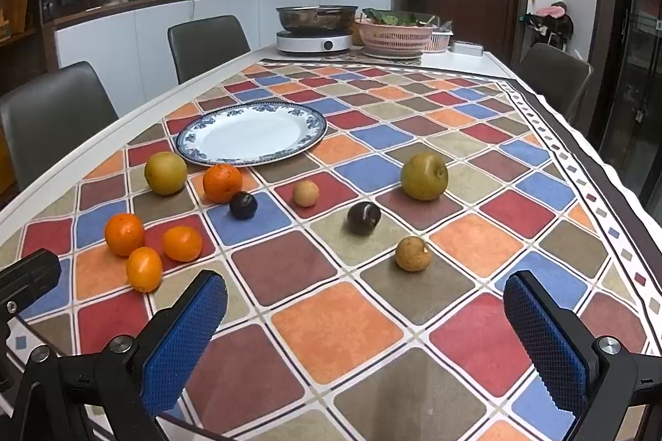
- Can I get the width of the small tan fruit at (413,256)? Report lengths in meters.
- My estimate is 0.027 m.
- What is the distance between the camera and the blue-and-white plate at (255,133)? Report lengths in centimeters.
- About 47.0 cm.
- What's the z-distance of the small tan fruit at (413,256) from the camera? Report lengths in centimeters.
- Roughly 24.9 cm from the viewpoint.
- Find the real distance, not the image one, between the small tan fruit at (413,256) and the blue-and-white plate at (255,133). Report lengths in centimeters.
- Roughly 31.9 cm in a straight line.
